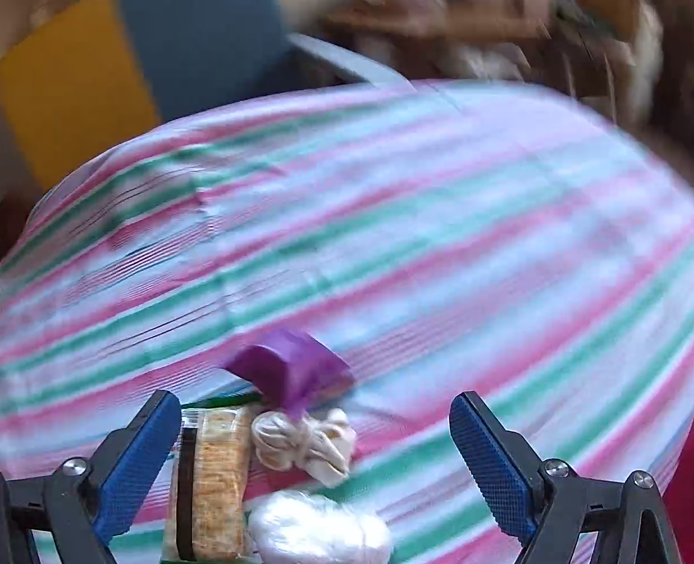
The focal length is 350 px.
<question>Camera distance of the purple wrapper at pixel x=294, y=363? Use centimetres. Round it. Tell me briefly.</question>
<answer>It's about 18 cm away.</answer>
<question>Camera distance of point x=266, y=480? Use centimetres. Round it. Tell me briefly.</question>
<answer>It's about 17 cm away.</answer>
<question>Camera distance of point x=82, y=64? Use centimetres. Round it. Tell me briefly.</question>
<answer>It's about 52 cm away.</answer>
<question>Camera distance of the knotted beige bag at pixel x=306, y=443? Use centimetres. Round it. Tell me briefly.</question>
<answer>It's about 16 cm away.</answer>
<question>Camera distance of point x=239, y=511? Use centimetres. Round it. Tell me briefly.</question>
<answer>It's about 14 cm away.</answer>
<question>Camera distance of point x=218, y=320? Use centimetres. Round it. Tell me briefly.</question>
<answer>It's about 24 cm away.</answer>
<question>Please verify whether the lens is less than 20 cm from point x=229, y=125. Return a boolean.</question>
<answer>False</answer>
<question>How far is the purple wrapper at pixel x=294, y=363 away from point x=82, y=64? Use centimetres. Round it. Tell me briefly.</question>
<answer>About 87 cm.</answer>
